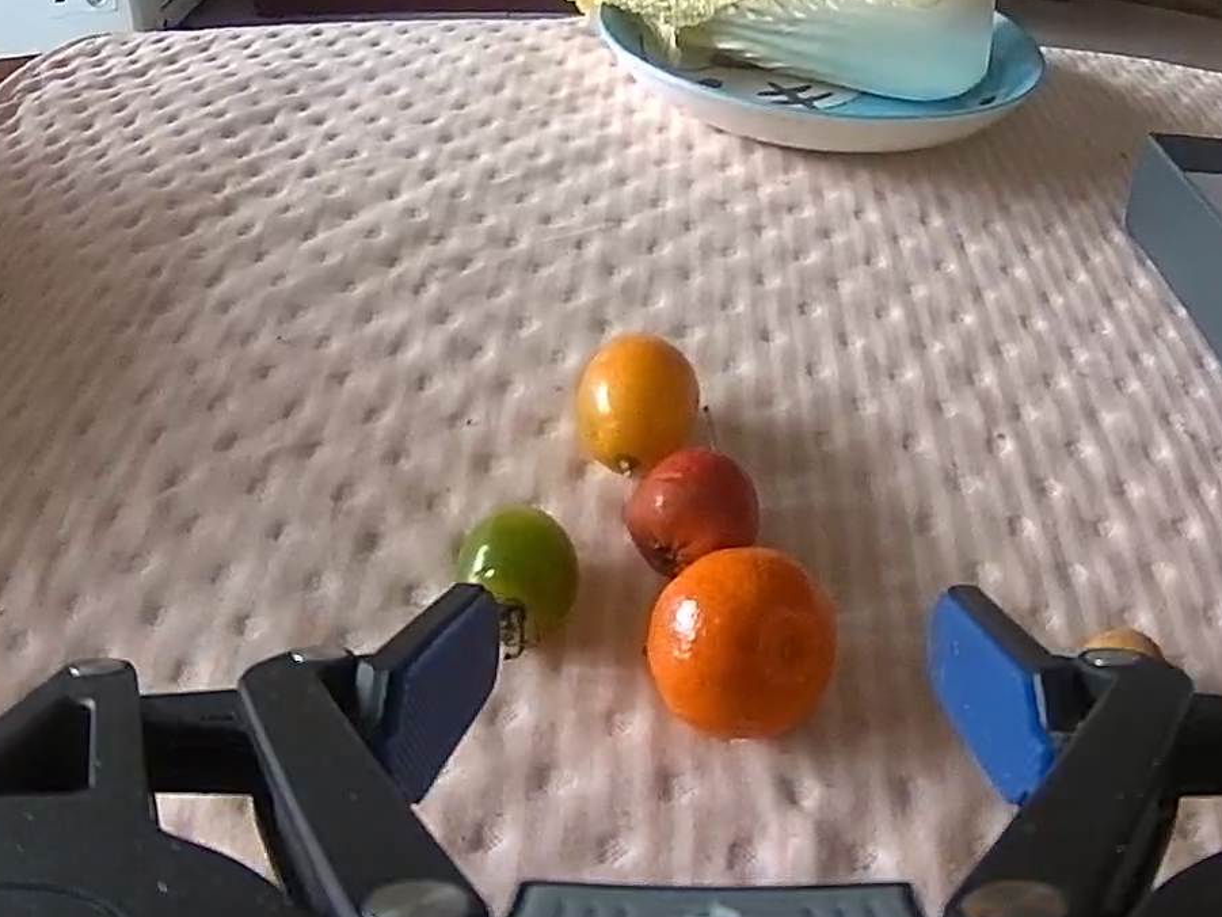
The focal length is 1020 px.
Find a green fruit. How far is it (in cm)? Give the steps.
Location: (520, 556)
Endpoints: (487, 517), (558, 623)
Apparent span = sqrt((558 - 487)**2 + (623 - 517)**2) = 128 px
Real span ~ 2.8 cm
Depth = focal length * real span / apparent span = 1020 * 2.8 / 128 = 22.3 cm
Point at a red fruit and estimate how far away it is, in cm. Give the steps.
Location: (693, 506)
Endpoints: (629, 532), (752, 483)
Apparent span = sqrt((752 - 629)**2 + (532 - 483)**2) = 132 px
Real span ~ 3.0 cm
Depth = focal length * real span / apparent span = 1020 * 3.0 / 132 = 23.2 cm
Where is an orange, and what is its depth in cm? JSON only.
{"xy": [738, 642], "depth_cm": 18.9}
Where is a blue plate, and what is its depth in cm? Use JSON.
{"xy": [784, 109], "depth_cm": 36.8}
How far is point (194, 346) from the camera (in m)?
0.287
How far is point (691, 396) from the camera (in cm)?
25.8
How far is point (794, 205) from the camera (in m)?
0.374
